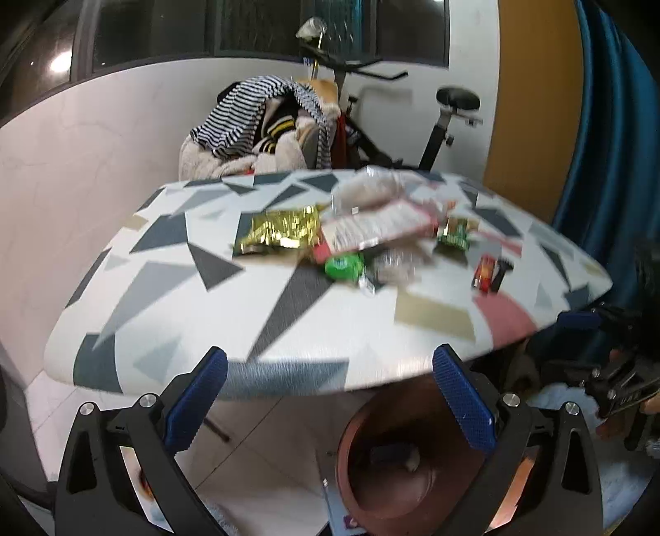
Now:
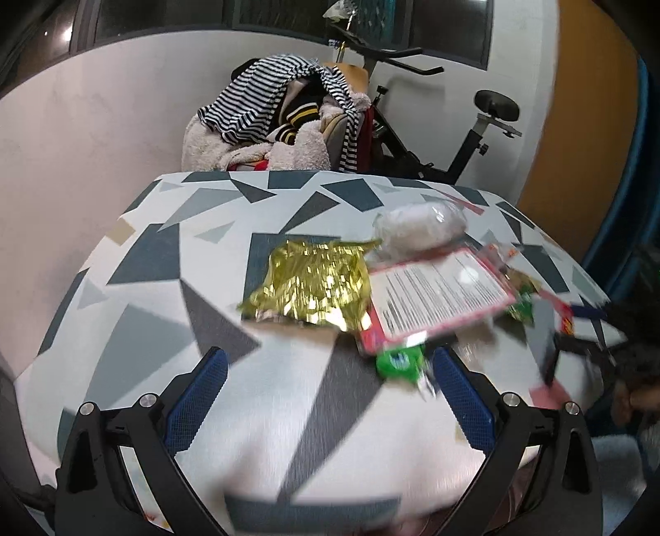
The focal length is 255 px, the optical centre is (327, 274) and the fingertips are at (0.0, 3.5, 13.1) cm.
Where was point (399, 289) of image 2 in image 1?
[344, 227]
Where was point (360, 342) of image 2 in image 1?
[314, 258]
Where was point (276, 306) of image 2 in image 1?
[254, 240]
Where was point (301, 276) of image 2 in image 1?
[271, 222]
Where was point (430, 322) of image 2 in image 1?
[364, 240]
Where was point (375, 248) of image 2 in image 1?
[330, 208]
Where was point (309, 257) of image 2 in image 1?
[280, 215]
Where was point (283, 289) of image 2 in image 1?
[259, 231]
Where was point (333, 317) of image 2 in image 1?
[293, 243]
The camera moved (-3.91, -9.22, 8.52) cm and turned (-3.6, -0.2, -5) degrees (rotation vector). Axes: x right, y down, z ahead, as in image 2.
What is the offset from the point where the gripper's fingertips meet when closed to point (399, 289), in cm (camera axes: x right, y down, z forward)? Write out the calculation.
Match in image 1: (344, 227)
Lens distortion: small
Without the rotation = (344, 227) rotated by (3.6, 0.2, 5) degrees = (350, 212)
Shift in y = 212 − 289 = -77 px
Pixels from centre = 212 − 274 = -62 px
Depth = (focal length × move down − pixels from centre × move ahead) ÷ shift = (255 × (-9.22) − (-62) × 8.52) ÷ (-77) = (-2351.1 − (-528.24)) ÷ (-77) = -1822.86 ÷ (-77) = 23.7 cm
Right of the camera ≈ 6.8 cm
Down from the camera ≈ 1.5 cm
From the fingertips = (right, down, depth) − fingertips = (6.8, 1.5, 23.7) − (0.0, 3.5, 13.1) = (6.8, -2.0, 10.6) cm
Between the fingers? no
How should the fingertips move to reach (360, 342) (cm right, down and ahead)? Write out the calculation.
Match in image 1: (314, 258)
Lens distortion: small
Without the rotation = (314, 258) rotated by (3.6, 0.2, 5) degrees = (317, 241)
Shift in y = 241 − 342 = -101 px
Pixels from centre = 241 − 274 = -33 px
Depth = (focal length × move down − pixels from centre × move ahead) ÷ shift = (255 × (-9.22) − (-33) × 8.52) ÷ (-101) = (-2351.1 − (-281.16)) ÷ (-101) = -2069.94 ÷ (-101) = 20.5 cm
Right of the camera ≈ 2.7 cm
Down from the camera ≈ 5.7 cm
From the fingertips = (right, down, depth) − fingertips = (2.7, 5.7, 20.5) − (0.0, 3.5, 13.1) = (2.7, 2.2, 7.4) cm
Between the fingers? no
